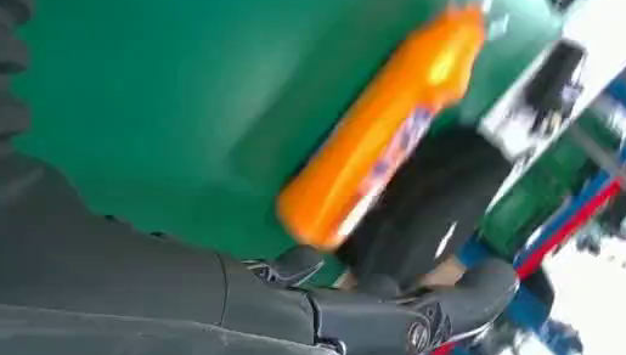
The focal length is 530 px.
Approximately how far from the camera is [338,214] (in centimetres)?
52.7

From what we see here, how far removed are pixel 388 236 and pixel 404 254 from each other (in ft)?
0.12

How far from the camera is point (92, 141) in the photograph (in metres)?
0.37

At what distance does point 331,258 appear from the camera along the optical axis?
79.8 cm

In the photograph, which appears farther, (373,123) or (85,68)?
(373,123)

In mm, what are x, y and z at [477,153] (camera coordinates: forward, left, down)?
(667, -216, -31)

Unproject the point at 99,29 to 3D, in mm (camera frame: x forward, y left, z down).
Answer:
(311, 119, -84)

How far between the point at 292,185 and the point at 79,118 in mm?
236

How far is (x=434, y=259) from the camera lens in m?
0.77

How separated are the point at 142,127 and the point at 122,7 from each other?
0.320ft

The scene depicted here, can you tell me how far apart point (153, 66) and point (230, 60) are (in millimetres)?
57

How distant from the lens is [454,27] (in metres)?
0.46

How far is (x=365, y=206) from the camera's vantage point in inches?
21.11

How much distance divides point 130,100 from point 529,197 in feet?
7.36

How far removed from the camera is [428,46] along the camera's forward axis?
467 mm

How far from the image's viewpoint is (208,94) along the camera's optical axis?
0.40m

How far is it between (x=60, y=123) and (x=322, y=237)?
10.67 inches

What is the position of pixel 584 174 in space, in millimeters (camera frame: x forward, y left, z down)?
(2224, -1221, -12)

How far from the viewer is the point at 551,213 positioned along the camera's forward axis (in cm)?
229.8
